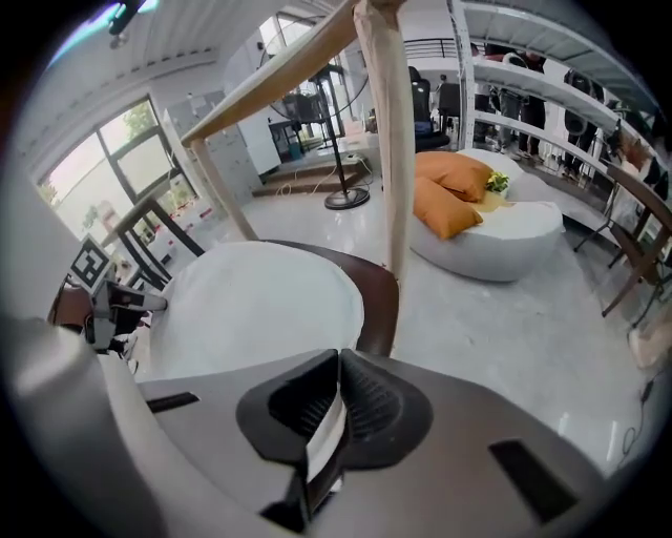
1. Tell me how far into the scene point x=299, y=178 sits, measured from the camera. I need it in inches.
80.6 in.
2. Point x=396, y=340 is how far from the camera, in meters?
0.530 m.
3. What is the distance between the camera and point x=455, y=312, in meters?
0.532 m.
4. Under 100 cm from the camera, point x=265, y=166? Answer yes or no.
No.
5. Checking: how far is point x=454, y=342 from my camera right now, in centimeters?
46.7 cm.
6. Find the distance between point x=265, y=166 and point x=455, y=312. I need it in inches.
128.9 in.
